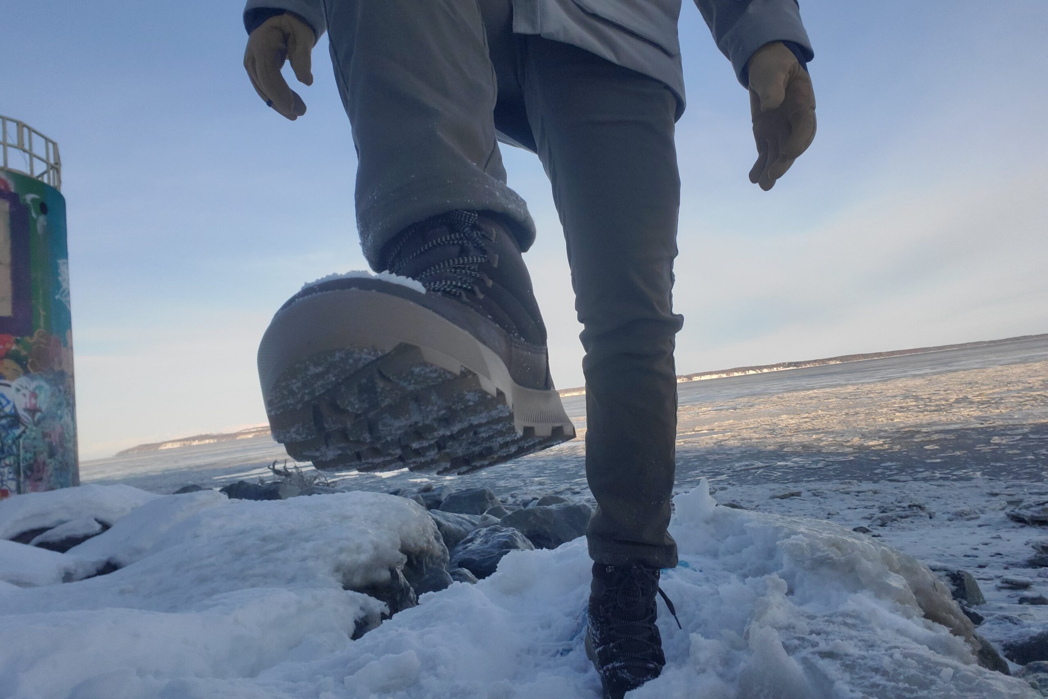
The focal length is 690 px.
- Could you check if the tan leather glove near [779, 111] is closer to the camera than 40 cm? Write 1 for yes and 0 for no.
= 0
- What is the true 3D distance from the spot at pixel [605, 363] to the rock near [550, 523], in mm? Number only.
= 1032
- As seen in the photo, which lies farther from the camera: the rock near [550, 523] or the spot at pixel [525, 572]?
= rock near [550, 523]
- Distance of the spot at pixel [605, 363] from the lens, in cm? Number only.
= 76.3
